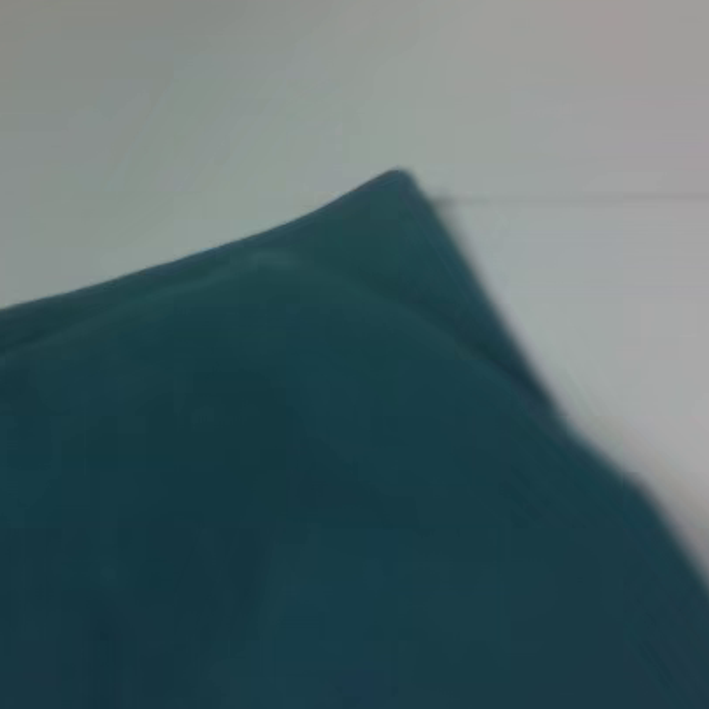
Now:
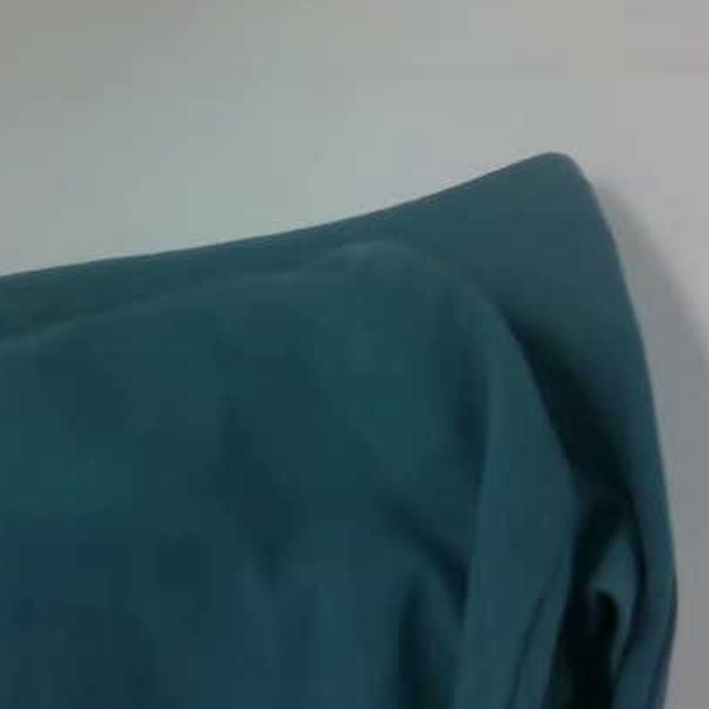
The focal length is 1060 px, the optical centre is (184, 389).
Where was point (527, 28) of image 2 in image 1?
[528, 162]
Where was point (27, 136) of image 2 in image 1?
[28, 264]
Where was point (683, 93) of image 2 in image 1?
[687, 235]
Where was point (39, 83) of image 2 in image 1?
[43, 208]
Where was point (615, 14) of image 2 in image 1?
[617, 148]
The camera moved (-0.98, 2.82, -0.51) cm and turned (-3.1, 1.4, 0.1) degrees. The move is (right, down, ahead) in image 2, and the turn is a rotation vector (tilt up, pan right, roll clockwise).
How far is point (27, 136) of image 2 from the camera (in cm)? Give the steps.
In image 1: (28, 264)
Lens distortion: small
With the camera's turn undone = (28, 264) rotated by (3.1, -1.4, -0.1) degrees = (0, 205)
Disparity in y = 205 − 136 = 69 px
Pixels from centre = 205 − 389 = -184 px
Depth = (focal length × move down − pixels from centre × move ahead) ÷ disparity = (1060 × 2.82 − (-184) × (-0.51)) ÷ 69 = (2989.2 − 93.84) ÷ 69 = 2895.36 ÷ 69 = 42.0 cm
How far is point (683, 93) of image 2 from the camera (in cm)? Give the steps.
In image 1: (687, 235)
Lens distortion: small
With the camera's turn undone = (687, 235) rotated by (3.1, -1.4, -0.1) degrees = (660, 177)
Disparity in y = 177 − 93 = 84 px
Pixels from centre = 177 − 389 = -212 px
Depth = (focal length × move down − pixels from centre × move ahead) ÷ disparity = (1060 × 2.82 − (-212) × (-0.51)) ÷ 84 = (2989.2 − 108.12) ÷ 84 = 2881.08 ÷ 84 = 34.3 cm
